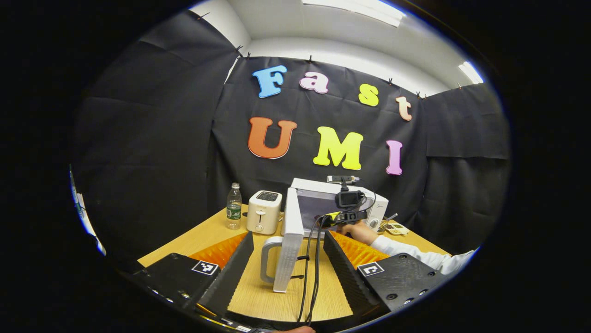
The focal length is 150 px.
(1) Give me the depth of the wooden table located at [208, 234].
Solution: ~42.7cm
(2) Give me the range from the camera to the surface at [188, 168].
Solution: ~74.8cm
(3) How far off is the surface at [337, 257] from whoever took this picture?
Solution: ~10.0cm
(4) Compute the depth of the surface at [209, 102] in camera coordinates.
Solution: ~77.7cm
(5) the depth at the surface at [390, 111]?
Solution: ~90.7cm
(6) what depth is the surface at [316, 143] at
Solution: ~91.9cm
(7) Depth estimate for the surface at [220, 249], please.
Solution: ~9.5cm
